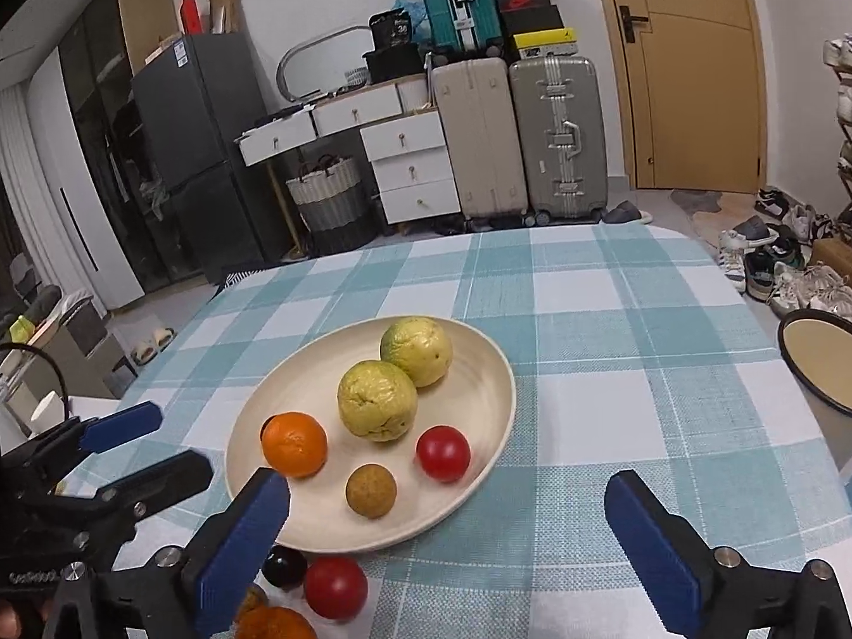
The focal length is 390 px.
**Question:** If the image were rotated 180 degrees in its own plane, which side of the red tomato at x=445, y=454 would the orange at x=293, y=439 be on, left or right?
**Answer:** right

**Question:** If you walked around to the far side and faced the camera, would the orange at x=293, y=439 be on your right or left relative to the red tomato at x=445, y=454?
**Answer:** right

